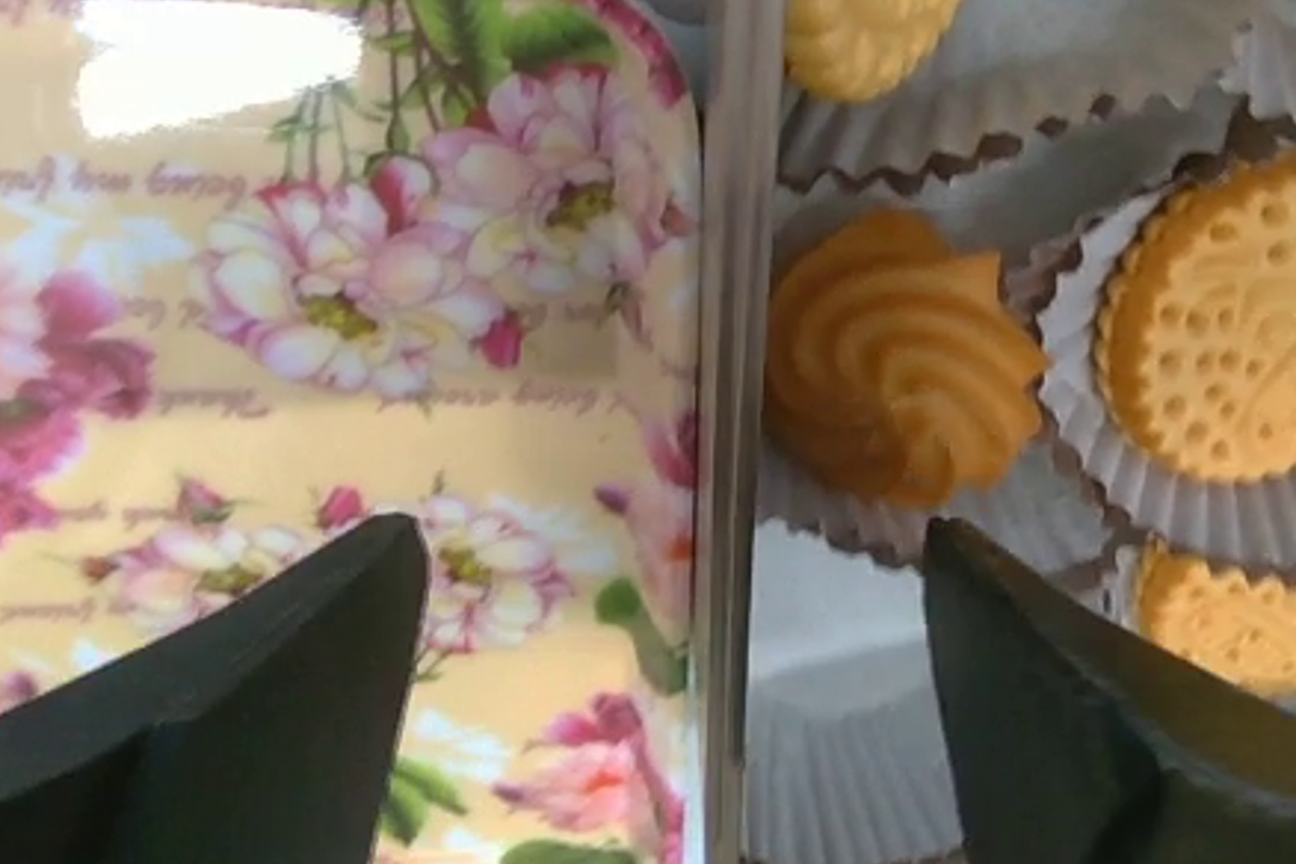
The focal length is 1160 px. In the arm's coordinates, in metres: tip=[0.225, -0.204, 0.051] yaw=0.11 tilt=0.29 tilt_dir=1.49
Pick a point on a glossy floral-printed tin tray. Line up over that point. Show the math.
Glossy floral-printed tin tray: at (211, 60)
Where the gripper would land: (665, 459)
Offset right in the picture: about -0.055 m
Offset up in the picture: about 0.054 m
Picture right, in the arm's axes = (cos(yaw), sin(yaw)) = (cos(0.11), sin(0.11)) = (0.994, 0.110)
Picture up, in the arm's axes = (-sin(yaw), cos(yaw)) = (-0.110, 0.994)
Move = offset right * picture right + offset up * picture up = -0.055 * (0.994, 0.110) + 0.054 * (-0.110, 0.994) = (-0.061, 0.048) m
New position = tip + move = (0.225, -0.204) + (-0.061, 0.048) = (0.164, -0.156) m
Distance to move = sqrt((-0.061)^2 + 0.048^2) = 0.078 m
Lined up already (within 0.02 m)? 0.078 >= 0.02, so no
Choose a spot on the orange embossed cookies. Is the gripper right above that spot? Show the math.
Orange embossed cookies: at (1261, 318)
Where the gripper would land: (665, 459)
Offset right in the picture: about 0.081 m
Offset up in the picture: about 0.022 m
Picture right, in the arm's axes = (cos(yaw), sin(yaw)) = (cos(0.11), sin(0.11)) = (0.994, 0.110)
Picture up, in the arm's axes = (-sin(yaw), cos(yaw)) = (-0.110, 0.994)
Move = offset right * picture right + offset up * picture up = 0.081 * (0.994, 0.110) + 0.022 * (-0.110, 0.994) = (0.078, 0.031) m
New position = tip + move = (0.225, -0.204) + (0.078, 0.031) = (0.303, -0.173) m
Distance to move = sqrt(0.078^2 + 0.031^2) = 0.084 m
Lined up (within 0.02 m)? 0.084 >= 0.02, so no
